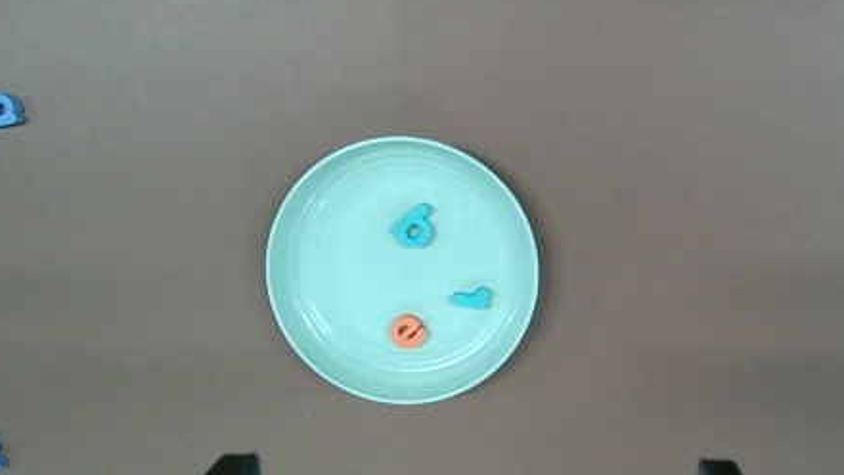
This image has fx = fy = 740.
Query: Is the blue plate near (x=400, y=249) more than 10cm wide, edge to edge? (Y/N)
Result: Y
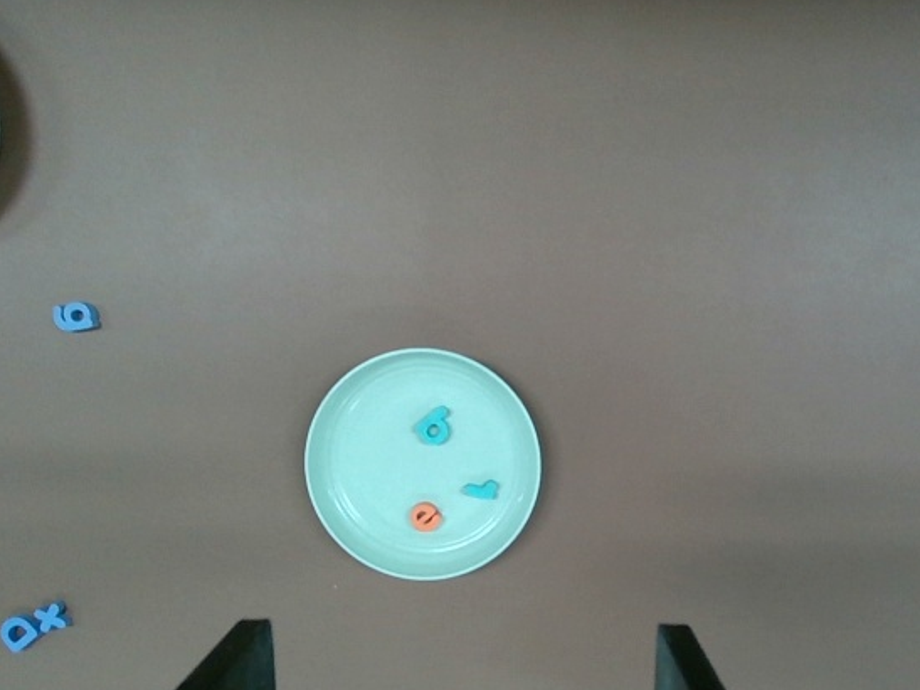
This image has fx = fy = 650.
Query: Is the green plate near (x=421, y=424) more than 40cm wide, edge to edge? (Y/N)
Result: N
